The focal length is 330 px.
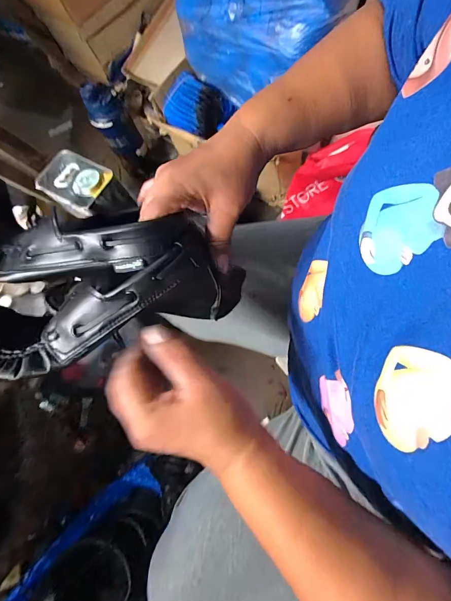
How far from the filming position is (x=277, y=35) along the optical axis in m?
0.495

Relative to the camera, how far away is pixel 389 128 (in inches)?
7.08

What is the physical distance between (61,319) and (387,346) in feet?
0.791

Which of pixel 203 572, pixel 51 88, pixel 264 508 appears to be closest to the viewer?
pixel 264 508

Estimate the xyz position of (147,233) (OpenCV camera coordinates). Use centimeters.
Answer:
(-5.6, -5.2, 24.6)

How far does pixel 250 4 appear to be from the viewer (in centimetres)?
50.1

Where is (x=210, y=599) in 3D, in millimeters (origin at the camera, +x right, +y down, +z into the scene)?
(-8, 273, 354)

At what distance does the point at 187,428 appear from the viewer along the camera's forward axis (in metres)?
0.246

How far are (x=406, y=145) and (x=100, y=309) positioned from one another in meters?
0.238

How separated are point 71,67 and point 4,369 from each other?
113.2 cm

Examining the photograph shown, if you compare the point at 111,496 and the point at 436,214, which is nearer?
the point at 436,214

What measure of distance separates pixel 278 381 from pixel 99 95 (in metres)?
0.761

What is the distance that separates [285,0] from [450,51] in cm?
47.7

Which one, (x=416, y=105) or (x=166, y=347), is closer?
(x=416, y=105)

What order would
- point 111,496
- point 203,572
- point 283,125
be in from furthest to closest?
point 111,496 > point 203,572 > point 283,125

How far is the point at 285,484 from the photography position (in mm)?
237

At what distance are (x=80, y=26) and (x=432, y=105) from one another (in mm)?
956

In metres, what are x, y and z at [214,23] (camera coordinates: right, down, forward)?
(-0.022, -0.538, 0.569)

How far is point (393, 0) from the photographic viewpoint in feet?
0.723

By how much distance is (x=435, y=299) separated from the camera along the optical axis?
0.160m

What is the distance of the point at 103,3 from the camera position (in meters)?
0.766

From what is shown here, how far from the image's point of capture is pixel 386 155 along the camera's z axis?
0.603 ft

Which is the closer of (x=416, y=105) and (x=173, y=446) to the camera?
(x=416, y=105)
